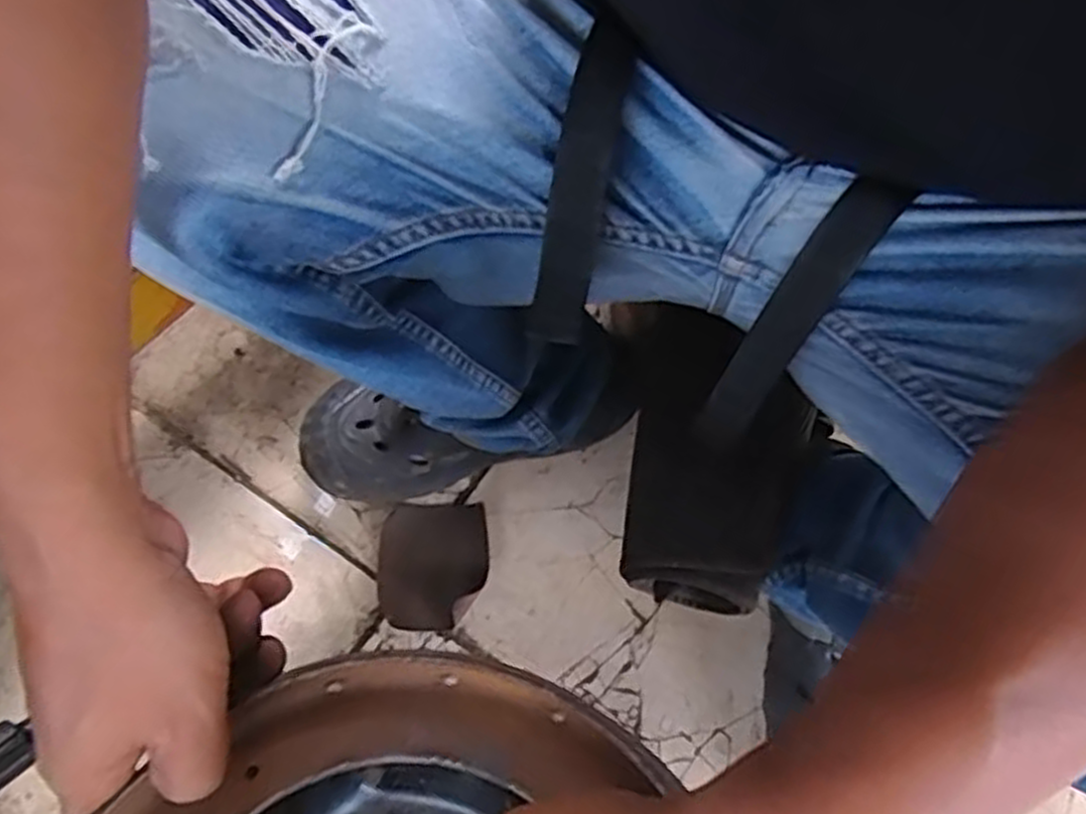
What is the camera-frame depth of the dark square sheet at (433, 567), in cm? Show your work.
Opposite edges: (432, 505), (432, 631)
Actual size across the line of sight ~ 10.2 cm
Size in the image = 631 - 505 = 126 px
Focal length ~ 800 px
Depth = focal length * actual size / size in the image = 800 * 10.2 / 126 = 64.8 cm
